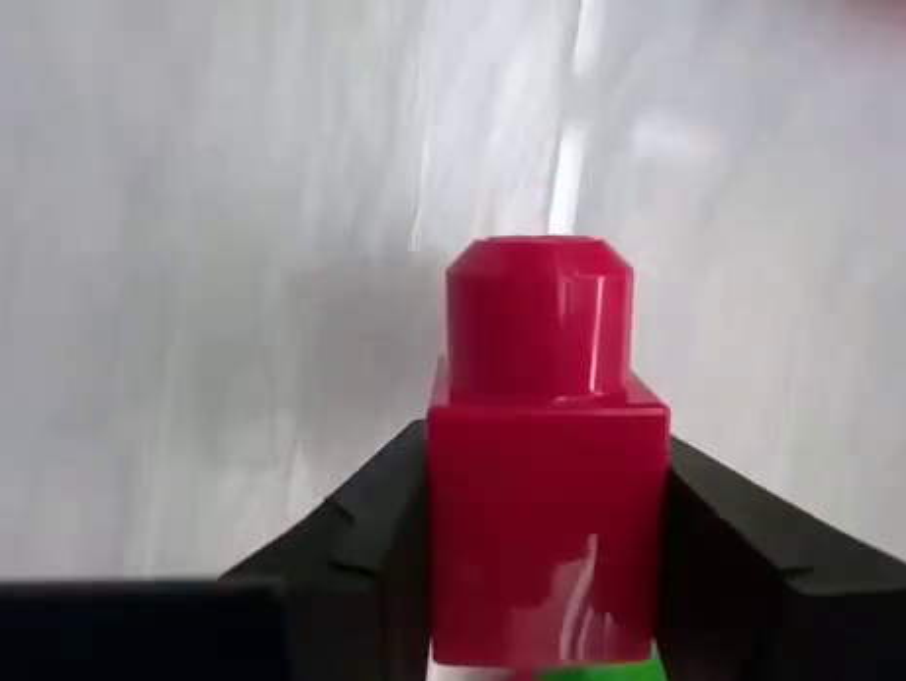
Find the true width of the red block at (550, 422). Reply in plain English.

3.1 cm, roughly.

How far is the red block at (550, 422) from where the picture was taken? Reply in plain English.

Roughly 8.0 cm.

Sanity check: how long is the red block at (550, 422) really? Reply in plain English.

I make the red block at (550, 422) about 5.8 cm.

